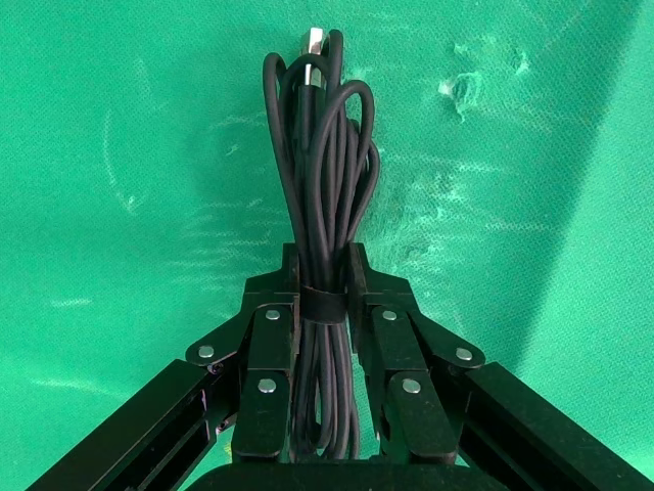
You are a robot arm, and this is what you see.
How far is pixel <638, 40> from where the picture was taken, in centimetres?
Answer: 16 cm
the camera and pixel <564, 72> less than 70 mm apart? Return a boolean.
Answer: false
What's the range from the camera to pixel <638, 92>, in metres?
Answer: 0.16 m
